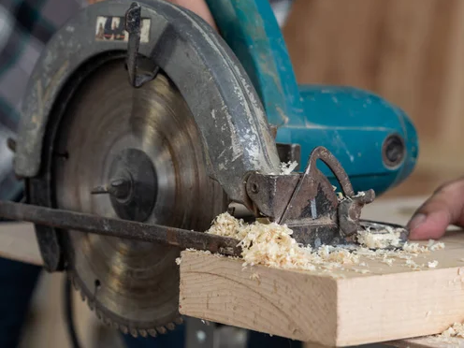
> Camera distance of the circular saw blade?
31.3 inches.
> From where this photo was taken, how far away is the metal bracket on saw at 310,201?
28.7 inches.
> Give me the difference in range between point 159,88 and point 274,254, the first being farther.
4.3 inches.
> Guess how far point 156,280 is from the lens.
31.8 inches.
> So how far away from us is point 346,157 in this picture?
35.3 inches.
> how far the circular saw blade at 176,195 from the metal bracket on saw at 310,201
4.2 inches.
